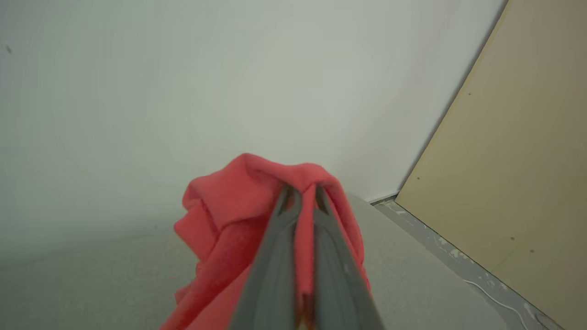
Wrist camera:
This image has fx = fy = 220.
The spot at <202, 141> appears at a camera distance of 49.2 centimetres.
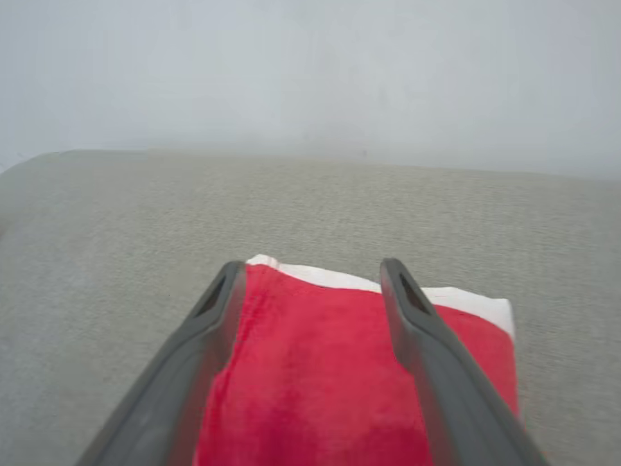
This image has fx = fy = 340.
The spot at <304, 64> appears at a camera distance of 47.6 centimetres.
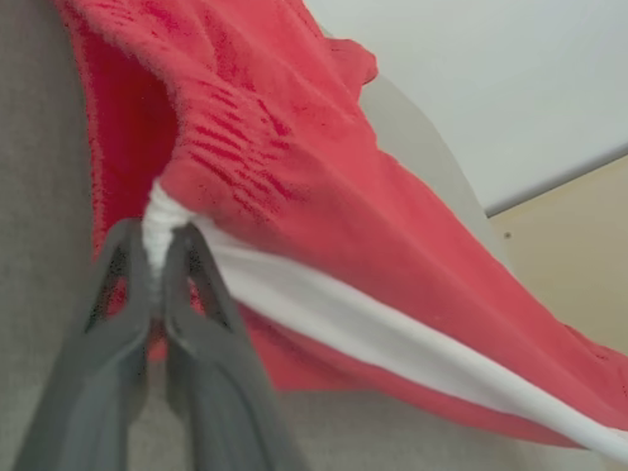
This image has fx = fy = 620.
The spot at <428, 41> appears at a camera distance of 82.6 centimetres.
